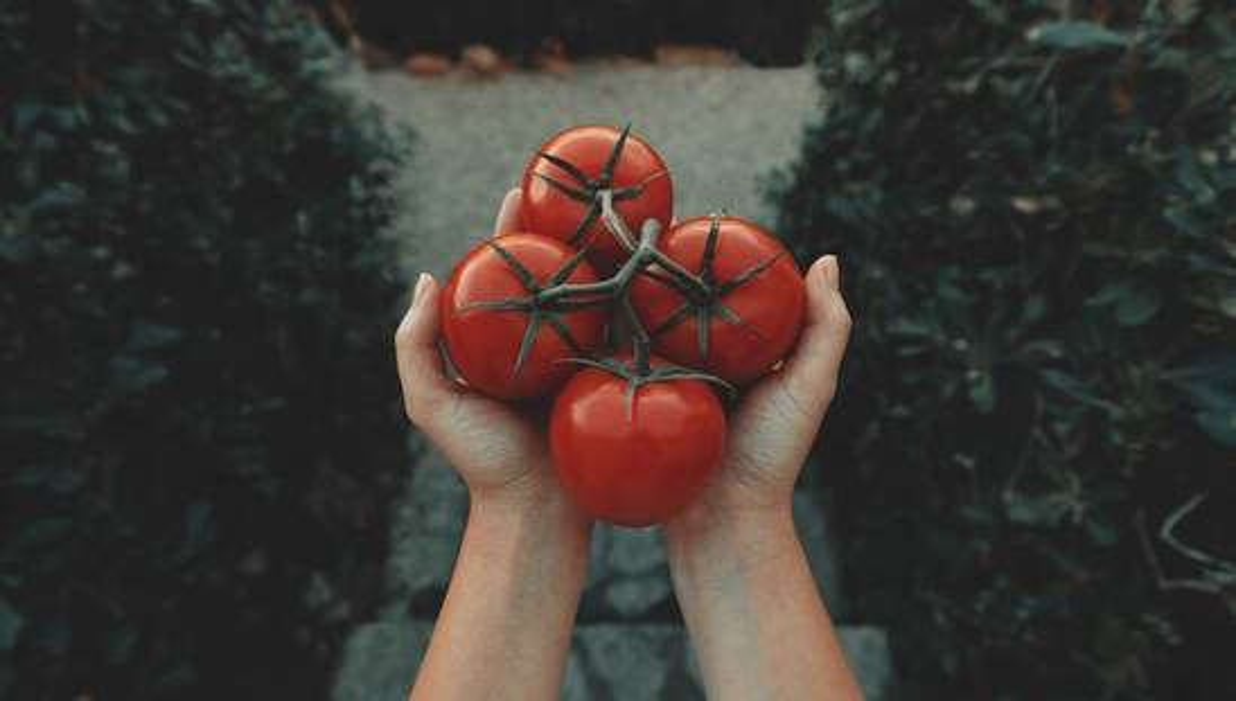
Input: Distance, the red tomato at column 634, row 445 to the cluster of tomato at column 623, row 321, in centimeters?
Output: 6.4 centimeters
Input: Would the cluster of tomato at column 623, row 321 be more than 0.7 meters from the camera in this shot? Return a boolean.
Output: false
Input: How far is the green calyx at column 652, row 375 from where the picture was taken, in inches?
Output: 15.0 inches
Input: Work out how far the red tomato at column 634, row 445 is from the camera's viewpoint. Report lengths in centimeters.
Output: 37.4 centimeters
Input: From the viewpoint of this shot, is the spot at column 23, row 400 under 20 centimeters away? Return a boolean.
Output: false
